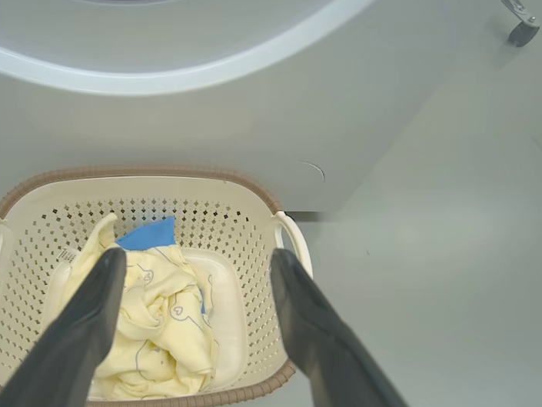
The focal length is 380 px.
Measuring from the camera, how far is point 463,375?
1.647 feet

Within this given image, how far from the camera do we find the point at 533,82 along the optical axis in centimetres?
91.1

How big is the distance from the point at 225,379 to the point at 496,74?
85.9cm

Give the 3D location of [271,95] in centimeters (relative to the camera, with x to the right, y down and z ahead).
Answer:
(0.0, -9.6, 34.6)

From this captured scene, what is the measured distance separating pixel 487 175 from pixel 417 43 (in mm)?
467

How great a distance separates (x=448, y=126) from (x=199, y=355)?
637 mm

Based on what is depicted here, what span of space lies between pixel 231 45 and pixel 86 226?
25.0 cm

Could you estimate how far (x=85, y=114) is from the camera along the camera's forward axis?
32.3cm

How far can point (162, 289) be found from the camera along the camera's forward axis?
34.4 centimetres

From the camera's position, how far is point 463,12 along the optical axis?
0.306 meters

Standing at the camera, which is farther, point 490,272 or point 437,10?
point 490,272

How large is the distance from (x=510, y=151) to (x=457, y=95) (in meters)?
0.149

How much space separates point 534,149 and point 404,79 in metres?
0.557

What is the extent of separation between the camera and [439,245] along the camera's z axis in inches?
23.70

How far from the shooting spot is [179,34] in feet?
0.969

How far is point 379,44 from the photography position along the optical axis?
1.040 ft

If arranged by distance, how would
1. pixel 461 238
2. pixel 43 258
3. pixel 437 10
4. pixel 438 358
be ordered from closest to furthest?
1. pixel 437 10
2. pixel 43 258
3. pixel 438 358
4. pixel 461 238

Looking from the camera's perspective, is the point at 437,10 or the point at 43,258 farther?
the point at 43,258

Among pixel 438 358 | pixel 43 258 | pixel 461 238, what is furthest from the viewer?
pixel 461 238

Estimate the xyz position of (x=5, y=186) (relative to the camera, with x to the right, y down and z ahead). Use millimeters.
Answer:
(-306, -20, 390)

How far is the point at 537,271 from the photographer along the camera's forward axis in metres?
0.620

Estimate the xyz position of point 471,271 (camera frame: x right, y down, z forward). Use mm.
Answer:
(276, 96, 590)

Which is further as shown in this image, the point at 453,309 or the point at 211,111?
the point at 453,309
